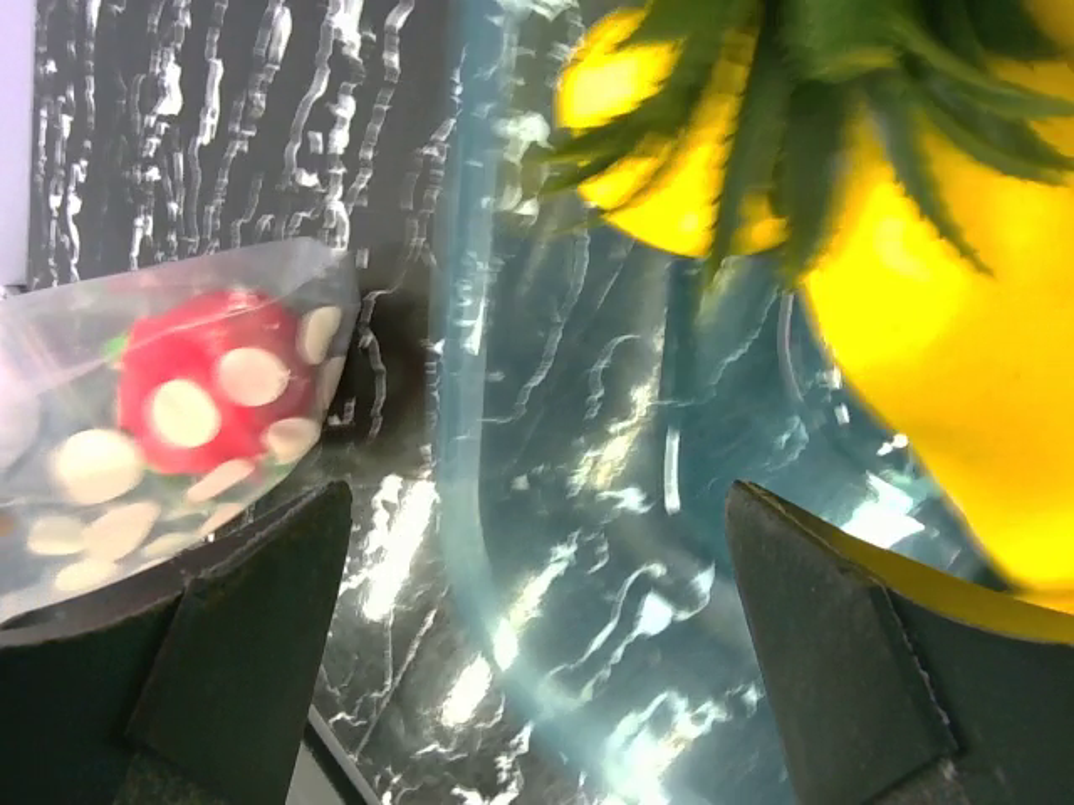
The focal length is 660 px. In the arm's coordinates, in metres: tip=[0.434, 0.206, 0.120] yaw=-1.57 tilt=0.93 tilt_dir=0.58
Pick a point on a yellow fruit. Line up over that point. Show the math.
Yellow fruit: pixel (606, 83)
Spot straight below the gripper: (715, 429)
Offset right in the image ≈ 0.003 m
Offset up in the image ≈ 0.095 m
Image right, in the arm's axes = (cos(yaw), sin(yaw)) = (cos(-1.57), sin(-1.57)) = (0.001, -1.000)
Image up, in the arm's axes = (-sin(yaw), cos(yaw)) = (1.000, 0.001)
Move = offset right × image right + offset up × image up = 0.003 × (0.001, -1.000) + 0.095 × (1.000, 0.001) = (0.095, -0.003) m
New position = tip + move = (0.434, 0.206) + (0.095, -0.003) = (0.529, 0.203) m
Distance to move = √(0.095² + (-0.003)²) = 0.095 m
Already lined up (within 0.02 m)? 0.095 ≥ 0.02, so no
